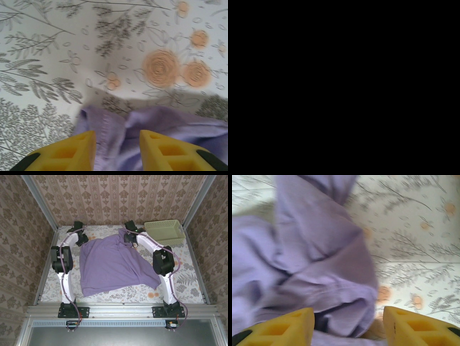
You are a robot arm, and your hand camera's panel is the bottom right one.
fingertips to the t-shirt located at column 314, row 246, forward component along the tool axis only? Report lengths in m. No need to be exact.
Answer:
0.07 m
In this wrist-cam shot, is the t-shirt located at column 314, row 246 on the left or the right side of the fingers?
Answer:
left
